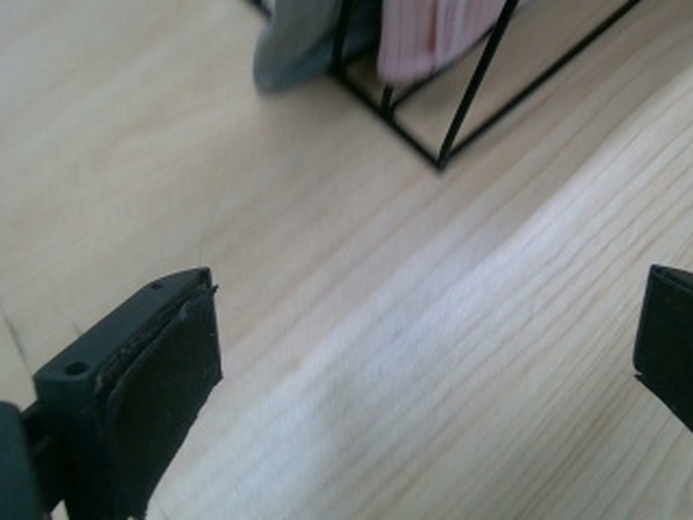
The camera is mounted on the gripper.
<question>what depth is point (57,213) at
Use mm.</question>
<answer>198 mm.</answer>
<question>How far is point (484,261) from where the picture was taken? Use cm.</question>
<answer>16.2 cm.</answer>
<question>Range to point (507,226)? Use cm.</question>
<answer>16.5 cm.</answer>
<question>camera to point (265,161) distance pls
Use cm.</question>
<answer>19.1 cm.</answer>
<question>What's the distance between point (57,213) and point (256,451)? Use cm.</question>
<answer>12.9 cm.</answer>
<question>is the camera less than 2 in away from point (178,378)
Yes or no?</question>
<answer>No.</answer>
